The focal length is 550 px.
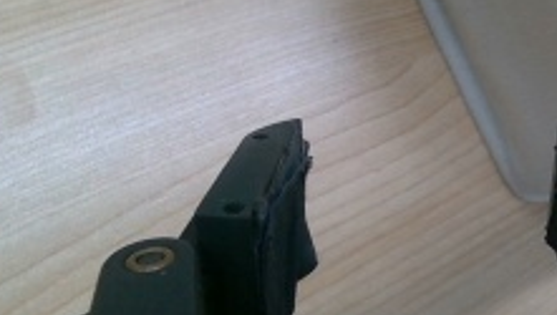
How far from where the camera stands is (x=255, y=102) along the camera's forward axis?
0.193 metres

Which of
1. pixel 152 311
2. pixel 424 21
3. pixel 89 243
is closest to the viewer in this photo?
pixel 152 311

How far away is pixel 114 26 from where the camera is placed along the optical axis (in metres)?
0.193

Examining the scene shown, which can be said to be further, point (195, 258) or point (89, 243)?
point (89, 243)

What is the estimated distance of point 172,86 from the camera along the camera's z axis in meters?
0.192

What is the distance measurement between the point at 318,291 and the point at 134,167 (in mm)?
72

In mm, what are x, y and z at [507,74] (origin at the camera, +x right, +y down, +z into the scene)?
(75, -28, 170)

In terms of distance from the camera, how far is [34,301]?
0.587 ft

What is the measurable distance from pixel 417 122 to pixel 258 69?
0.198 ft

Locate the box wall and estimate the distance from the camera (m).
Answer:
[545,16], 0.139 m

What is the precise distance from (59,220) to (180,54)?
6.5 centimetres

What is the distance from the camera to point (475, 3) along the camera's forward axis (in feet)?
0.569

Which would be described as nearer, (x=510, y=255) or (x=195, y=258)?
(x=195, y=258)

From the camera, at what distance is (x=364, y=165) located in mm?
193

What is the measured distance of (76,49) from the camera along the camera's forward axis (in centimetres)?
19.1

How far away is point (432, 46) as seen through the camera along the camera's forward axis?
0.664 ft

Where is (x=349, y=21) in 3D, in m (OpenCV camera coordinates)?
(0.026, -0.050, 0.201)
